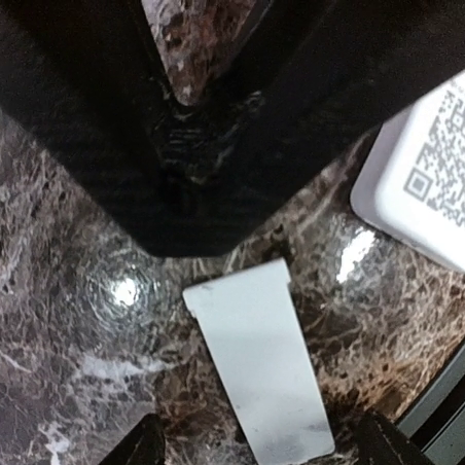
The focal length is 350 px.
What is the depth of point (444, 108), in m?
0.062
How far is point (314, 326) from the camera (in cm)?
9.1
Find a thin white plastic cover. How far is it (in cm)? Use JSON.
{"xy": [244, 311], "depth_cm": 8.8}
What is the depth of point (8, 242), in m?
0.088
